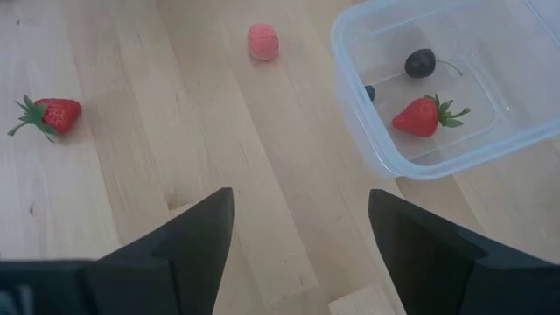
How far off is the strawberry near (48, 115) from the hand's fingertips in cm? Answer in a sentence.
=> The strawberry near (48, 115) is located 25.6 cm from the end effector's fingertips.
